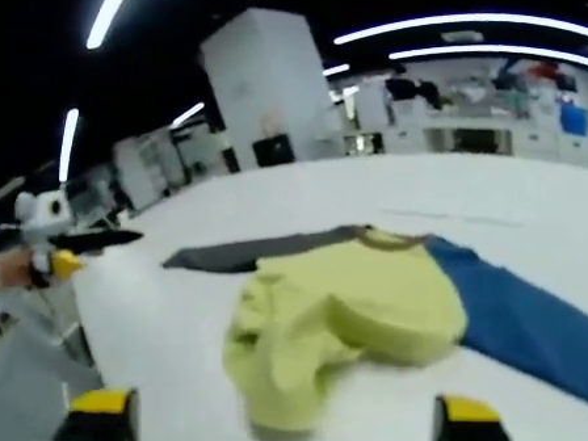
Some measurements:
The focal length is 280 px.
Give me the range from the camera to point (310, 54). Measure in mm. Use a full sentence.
From where the picture was taken, point (310, 54) is about 3107 mm away.

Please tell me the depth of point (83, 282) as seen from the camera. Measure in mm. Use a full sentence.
Measured from the camera, point (83, 282) is 717 mm away.

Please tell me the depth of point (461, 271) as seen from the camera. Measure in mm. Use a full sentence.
The depth of point (461, 271) is 312 mm.

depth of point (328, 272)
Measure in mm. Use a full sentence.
Point (328, 272) has a depth from the camera of 394 mm.

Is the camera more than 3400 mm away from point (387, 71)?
Yes

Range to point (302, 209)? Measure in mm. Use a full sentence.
Seen from the camera, point (302, 209) lies at a depth of 714 mm.

